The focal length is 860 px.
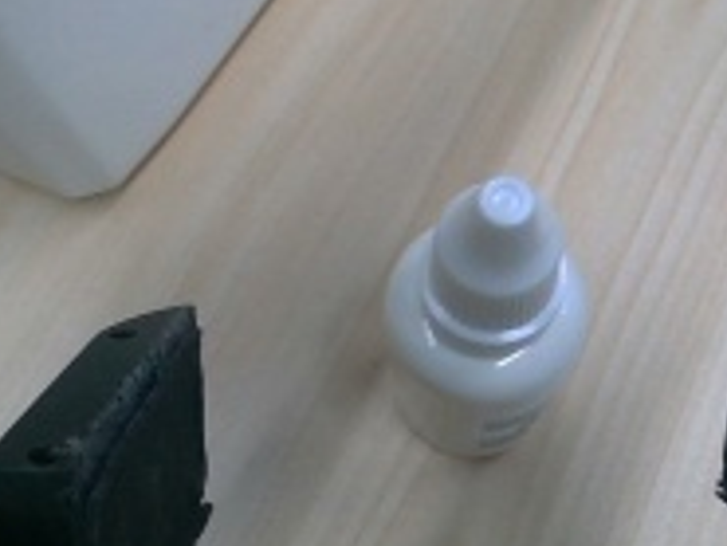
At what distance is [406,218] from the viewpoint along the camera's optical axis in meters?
0.190

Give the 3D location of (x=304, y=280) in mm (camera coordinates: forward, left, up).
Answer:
(186, 13, -2)

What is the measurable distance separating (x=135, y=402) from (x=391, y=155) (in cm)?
12.4

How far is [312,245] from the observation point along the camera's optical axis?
189 millimetres

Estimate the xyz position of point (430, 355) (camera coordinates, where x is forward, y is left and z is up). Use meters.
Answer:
(0.126, -0.010, -0.012)

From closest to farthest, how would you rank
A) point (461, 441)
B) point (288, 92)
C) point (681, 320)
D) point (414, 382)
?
point (414, 382) → point (461, 441) → point (681, 320) → point (288, 92)

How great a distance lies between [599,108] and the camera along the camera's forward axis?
0.197 m

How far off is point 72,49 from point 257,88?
0.059 m

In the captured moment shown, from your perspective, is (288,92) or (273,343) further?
(288,92)

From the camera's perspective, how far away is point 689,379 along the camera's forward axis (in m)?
0.174

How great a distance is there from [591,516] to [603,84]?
99 millimetres

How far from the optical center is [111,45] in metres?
0.160

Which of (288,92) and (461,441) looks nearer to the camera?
(461,441)

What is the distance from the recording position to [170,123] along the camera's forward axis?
0.192 metres

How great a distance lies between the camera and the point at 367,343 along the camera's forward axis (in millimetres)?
180

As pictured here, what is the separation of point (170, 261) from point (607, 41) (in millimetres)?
114

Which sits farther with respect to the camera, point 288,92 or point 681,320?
point 288,92

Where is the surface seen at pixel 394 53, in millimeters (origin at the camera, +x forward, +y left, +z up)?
(206, -8, 52)

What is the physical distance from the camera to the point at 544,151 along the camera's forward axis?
0.637 ft

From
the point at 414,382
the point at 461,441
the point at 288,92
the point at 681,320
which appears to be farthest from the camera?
the point at 288,92

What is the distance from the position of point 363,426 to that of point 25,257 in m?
0.085

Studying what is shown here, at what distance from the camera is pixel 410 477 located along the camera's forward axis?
170 mm

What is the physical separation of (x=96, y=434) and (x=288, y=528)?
4.00 inches
